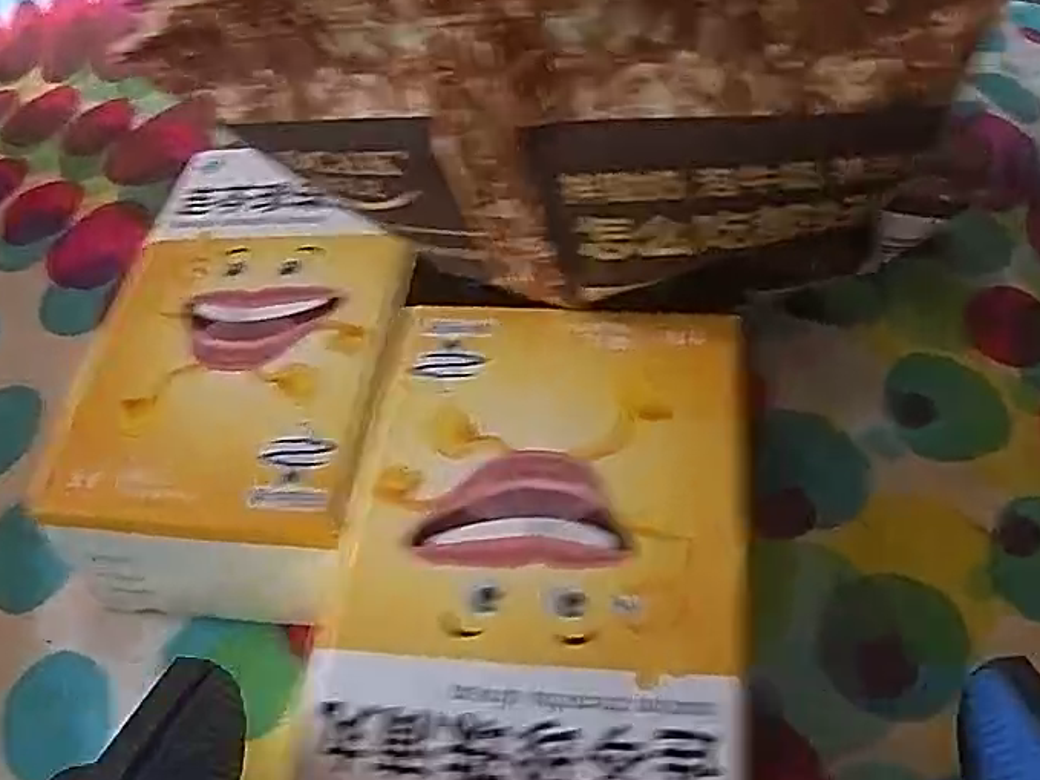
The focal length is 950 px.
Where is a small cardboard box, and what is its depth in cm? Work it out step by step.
Location: (527, 668)
Edge pixels: (327, 611), (745, 631)
Size in pixels = √((745 - 327)² + (631 - 611)²) = 418 px
True size ≈ 5.0 cm
Distance = focal length × true size / size in pixels = 950 × 5.0 / 418 = 11.4 cm
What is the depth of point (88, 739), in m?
0.126
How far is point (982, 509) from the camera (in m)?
0.150
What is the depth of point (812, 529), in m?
0.149
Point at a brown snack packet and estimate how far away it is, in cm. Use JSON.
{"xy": [578, 115], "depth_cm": 10.9}
